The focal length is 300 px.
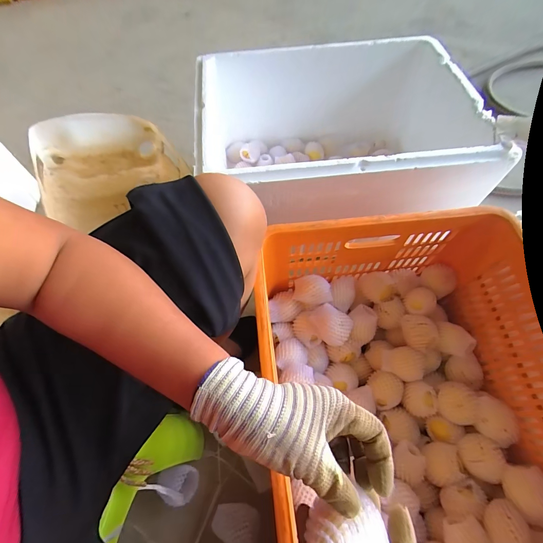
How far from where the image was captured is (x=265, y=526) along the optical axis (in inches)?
20.10

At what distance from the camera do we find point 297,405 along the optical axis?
8.75 inches

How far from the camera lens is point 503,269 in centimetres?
48.9

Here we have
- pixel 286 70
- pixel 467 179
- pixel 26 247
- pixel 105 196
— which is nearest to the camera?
pixel 26 247

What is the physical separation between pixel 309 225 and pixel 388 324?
280 millimetres

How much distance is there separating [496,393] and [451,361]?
0.265 ft

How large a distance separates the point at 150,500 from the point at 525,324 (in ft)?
2.315

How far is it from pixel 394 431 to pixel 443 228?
1.178 ft

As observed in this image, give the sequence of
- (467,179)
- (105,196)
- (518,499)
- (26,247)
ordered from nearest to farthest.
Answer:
(26,247), (518,499), (467,179), (105,196)

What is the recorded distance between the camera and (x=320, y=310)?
0.578m

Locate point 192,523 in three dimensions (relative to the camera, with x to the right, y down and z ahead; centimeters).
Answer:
(-14.2, 45.1, 53.2)

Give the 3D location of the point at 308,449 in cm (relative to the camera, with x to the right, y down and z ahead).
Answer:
(2.6, 12.5, 20.9)

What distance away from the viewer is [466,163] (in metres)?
0.551

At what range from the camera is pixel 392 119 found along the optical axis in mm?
896

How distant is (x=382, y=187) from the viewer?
1.919 ft

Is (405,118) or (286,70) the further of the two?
(405,118)

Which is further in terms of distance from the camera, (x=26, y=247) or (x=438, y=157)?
(x=438, y=157)

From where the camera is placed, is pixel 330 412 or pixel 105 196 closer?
pixel 330 412

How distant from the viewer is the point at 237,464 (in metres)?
0.571

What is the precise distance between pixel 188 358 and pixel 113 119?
0.774 meters

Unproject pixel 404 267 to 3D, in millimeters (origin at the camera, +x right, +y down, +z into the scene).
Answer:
(276, -8, 614)

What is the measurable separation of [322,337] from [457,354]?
0.249 metres

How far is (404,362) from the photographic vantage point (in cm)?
54.4
